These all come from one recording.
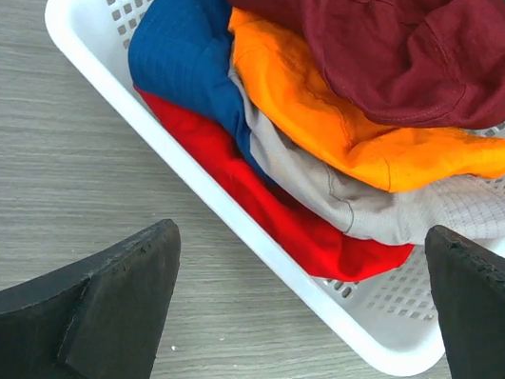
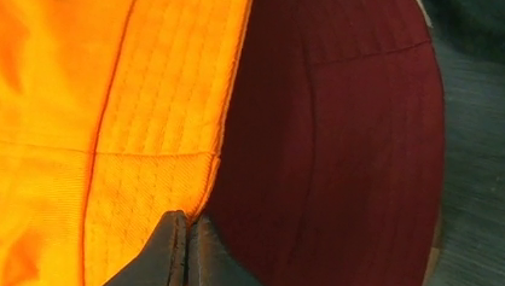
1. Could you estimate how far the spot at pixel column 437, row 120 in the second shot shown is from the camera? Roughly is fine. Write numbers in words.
Nineteen centimetres.
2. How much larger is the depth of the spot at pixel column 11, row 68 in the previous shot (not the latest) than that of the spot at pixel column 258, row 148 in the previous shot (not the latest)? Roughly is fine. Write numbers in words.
Eleven centimetres.
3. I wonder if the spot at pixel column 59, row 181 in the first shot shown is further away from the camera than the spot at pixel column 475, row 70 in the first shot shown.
Yes.
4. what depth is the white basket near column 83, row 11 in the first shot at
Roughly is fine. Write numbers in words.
Twenty-nine centimetres.
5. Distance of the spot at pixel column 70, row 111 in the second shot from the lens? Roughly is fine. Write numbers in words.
Seventeen centimetres.
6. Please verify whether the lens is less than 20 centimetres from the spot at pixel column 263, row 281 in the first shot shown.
No.
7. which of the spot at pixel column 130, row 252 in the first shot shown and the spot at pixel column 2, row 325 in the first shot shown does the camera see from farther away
The spot at pixel column 130, row 252 in the first shot shown.
